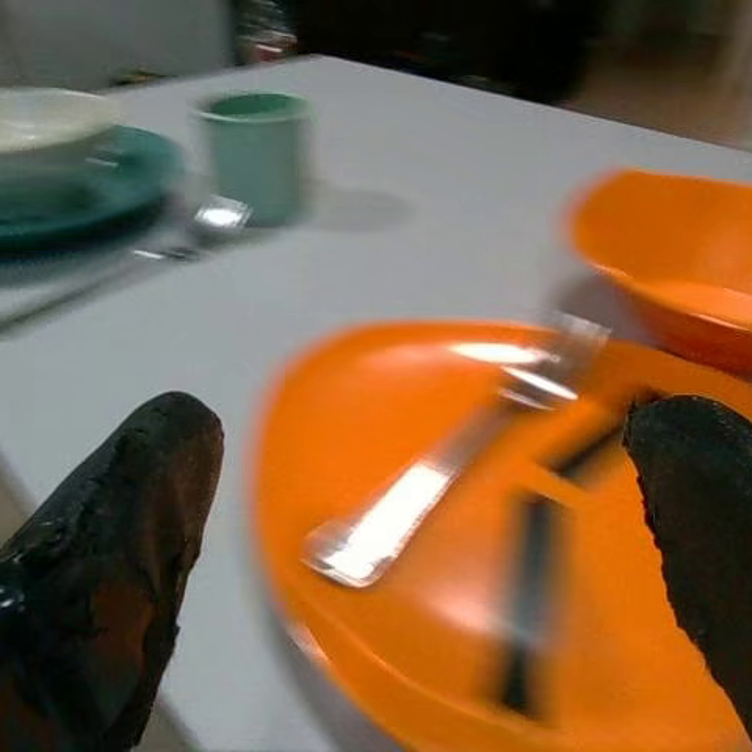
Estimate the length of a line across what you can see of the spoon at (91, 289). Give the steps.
Physical span ≈ 18.8 cm
Endpoints: (6, 337), (246, 205)
Span in the image = √((246 − 6)² + (337 − 205)²) = 274 px
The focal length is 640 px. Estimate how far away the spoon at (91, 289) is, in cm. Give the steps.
Distance = focal length × physical span / span in the image = 640 × 18.8 / 274 = 43.9 cm
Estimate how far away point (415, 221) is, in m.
0.476
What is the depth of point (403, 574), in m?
0.227
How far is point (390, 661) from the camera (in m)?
0.198
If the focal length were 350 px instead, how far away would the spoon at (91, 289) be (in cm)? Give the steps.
Distance = focal length × physical span / span in the image = 350 × 18.8 / 274 = 24.0 cm
